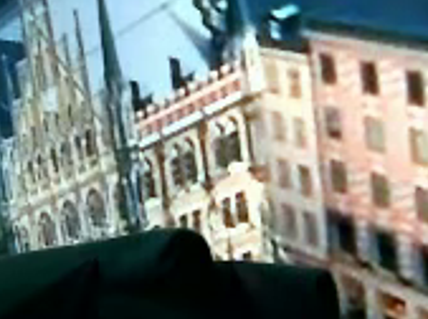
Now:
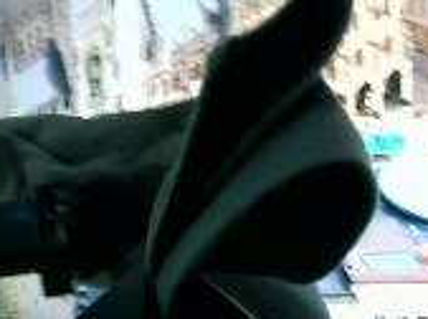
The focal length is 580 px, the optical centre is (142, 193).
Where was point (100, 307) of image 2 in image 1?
on the gripper
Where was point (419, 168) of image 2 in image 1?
out of view
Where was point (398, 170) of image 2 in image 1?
out of view
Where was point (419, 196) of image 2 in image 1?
out of view
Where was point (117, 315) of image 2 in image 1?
on the gripper
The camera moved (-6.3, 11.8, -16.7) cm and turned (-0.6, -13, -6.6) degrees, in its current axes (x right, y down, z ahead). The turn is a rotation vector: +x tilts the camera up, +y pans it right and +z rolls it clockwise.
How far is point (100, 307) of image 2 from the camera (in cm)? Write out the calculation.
Match in image 1: it moves with the camera, so can't triangulate
Depth by eye ≈ 13.2 cm
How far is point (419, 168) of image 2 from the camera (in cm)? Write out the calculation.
Match in image 1: out of view, so can't triangulate
Depth by eye ≈ 33.1 cm
